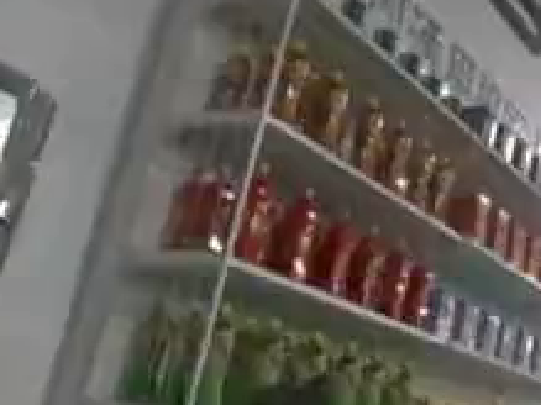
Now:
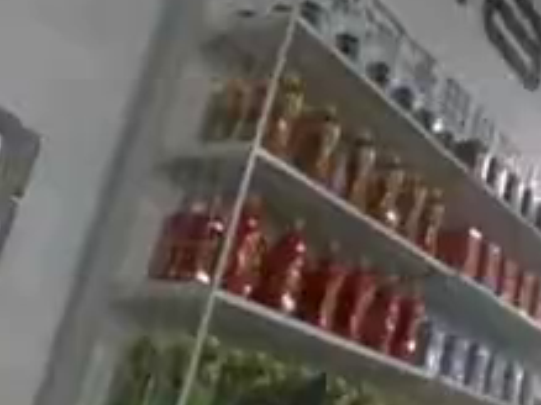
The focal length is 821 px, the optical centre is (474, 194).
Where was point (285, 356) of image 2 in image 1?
[298, 323]
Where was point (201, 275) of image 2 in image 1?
[213, 243]
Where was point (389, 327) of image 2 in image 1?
[399, 293]
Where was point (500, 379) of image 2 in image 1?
[510, 344]
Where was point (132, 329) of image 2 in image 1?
[146, 296]
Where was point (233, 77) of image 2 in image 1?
[240, 45]
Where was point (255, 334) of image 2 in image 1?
[269, 301]
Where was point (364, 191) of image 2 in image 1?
[373, 158]
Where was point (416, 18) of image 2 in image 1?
out of view
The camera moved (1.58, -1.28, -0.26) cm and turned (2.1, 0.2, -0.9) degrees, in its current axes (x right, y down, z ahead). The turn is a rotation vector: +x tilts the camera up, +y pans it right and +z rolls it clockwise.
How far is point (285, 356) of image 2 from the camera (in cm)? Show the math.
Match in image 1: (298, 323)
Lens distortion: small
With the camera's turn undone = (298, 323) rotated by (-2.1, -0.2, 0.9) degrees = (292, 351)
Parallax in x = 292 - 285 = 7 px, too small to triangulate
Depth ≈ 208.1 cm
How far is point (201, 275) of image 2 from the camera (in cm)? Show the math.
Match in image 1: (213, 243)
Lens distortion: small
With the camera's turn undone = (213, 243) rotated by (-2.1, -0.2, 0.9) degrees = (208, 269)
Parallax in x = 208 - 201 = 7 px, too small to triangulate
Depth ≈ 175.3 cm
